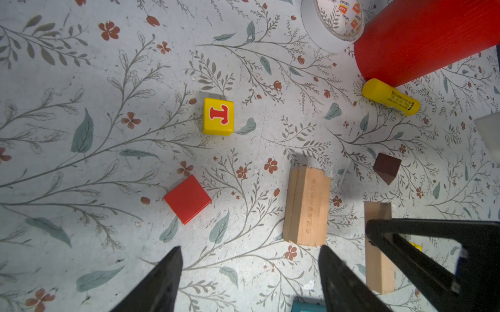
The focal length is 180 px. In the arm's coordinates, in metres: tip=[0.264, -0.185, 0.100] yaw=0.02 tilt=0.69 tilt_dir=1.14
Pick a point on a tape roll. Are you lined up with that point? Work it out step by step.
Tape roll: pixel (332, 18)
Going straight down, the gripper lands at: (218, 223)
Gap right in the image ≈ 0.164 m
Gap up in the image ≈ 0.266 m
Image right, in the arm's axes = (cos(yaw), sin(yaw)) = (cos(0.02), sin(0.02)) = (1.000, 0.020)
Image up, in the arm's axes = (-sin(yaw), cos(yaw)) = (-0.020, 1.000)
Move = gap right * image right + gap up * image up = 0.164 * (1.000, 0.020) + 0.266 * (-0.020, 1.000) = (0.159, 0.269) m
New position = tip + move = (0.264, -0.185) + (0.159, 0.269) = (0.423, 0.084) m
Length of the move = sqrt(0.159^2 + 0.269^2) = 0.312 m
Lined up (within 0.02 m)? 0.312 >= 0.02, so no
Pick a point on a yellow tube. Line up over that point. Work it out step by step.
Yellow tube: pixel (377, 90)
Going straight down, the gripper lands at: (218, 223)
Gap right in the image ≈ 0.218 m
Gap up in the image ≈ 0.159 m
Image right, in the arm's axes = (cos(yaw), sin(yaw)) = (cos(0.02), sin(0.02)) = (1.000, 0.020)
Image up, in the arm's axes = (-sin(yaw), cos(yaw)) = (-0.020, 1.000)
Move = gap right * image right + gap up * image up = 0.218 * (1.000, 0.020) + 0.159 * (-0.020, 1.000) = (0.215, 0.163) m
New position = tip + move = (0.264, -0.185) + (0.215, 0.163) = (0.479, -0.022) m
Length of the move = sqrt(0.215^2 + 0.163^2) = 0.270 m
Already lined up (within 0.02 m)? 0.270 >= 0.02, so no
